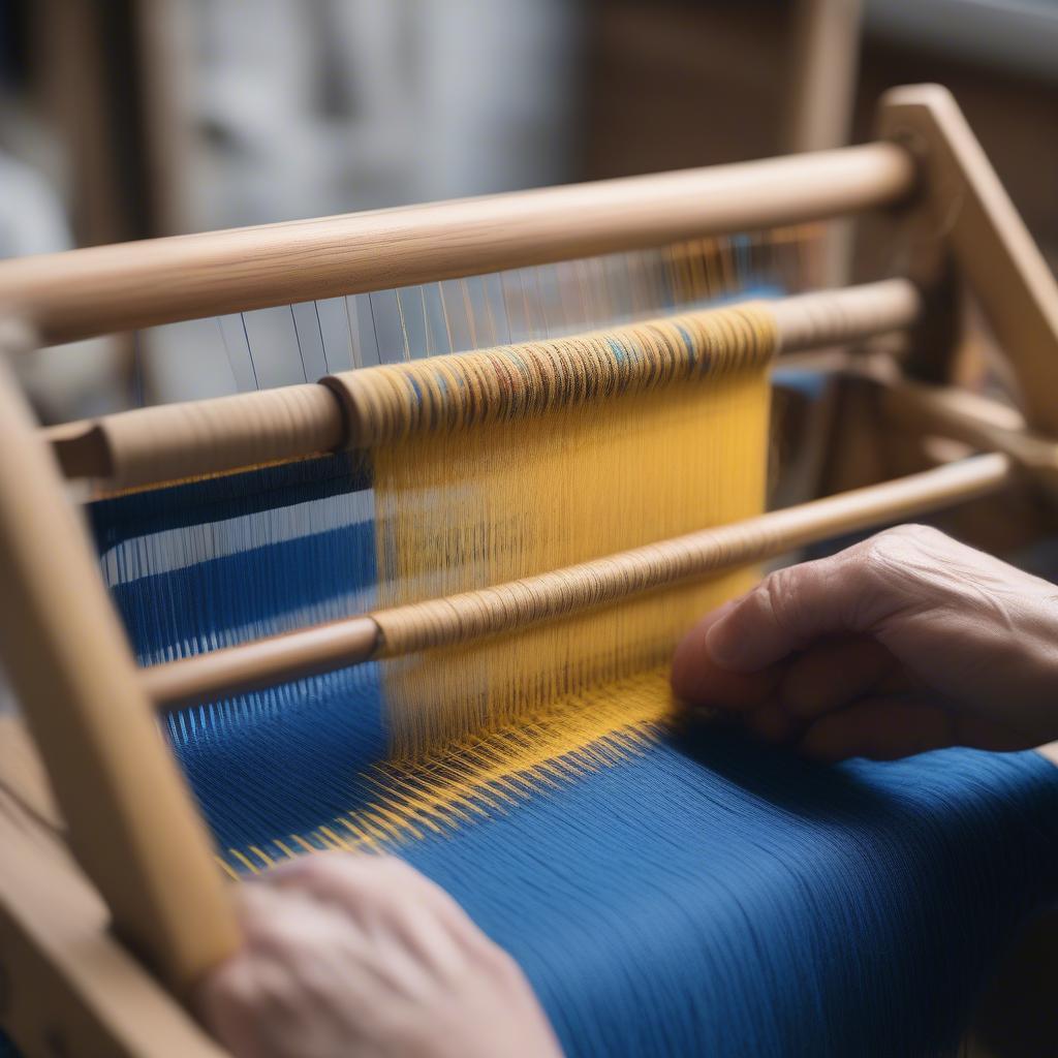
the wooden dowel rod at (331, 426) longest dimension - 0.360 m.
the wooden dowel rod at (331, 426) width across - 0.029 m.
lens-to-wooden dowel rod at (331, 426) distance - 0.816 m.
